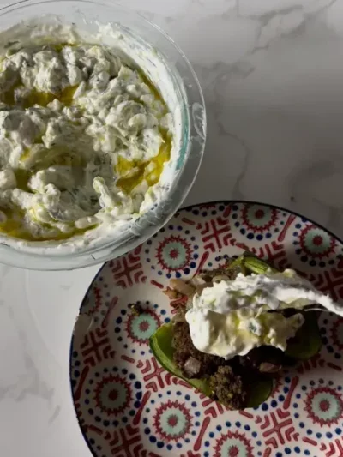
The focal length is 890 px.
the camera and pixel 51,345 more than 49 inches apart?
No

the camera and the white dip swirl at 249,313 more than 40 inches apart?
No

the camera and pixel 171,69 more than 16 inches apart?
Yes

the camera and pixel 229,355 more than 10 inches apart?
Yes

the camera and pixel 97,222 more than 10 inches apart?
Yes

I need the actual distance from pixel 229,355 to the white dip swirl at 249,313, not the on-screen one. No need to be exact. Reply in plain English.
Going straight from pixel 229,355 to the white dip swirl at 249,313 covers 3 centimeters.

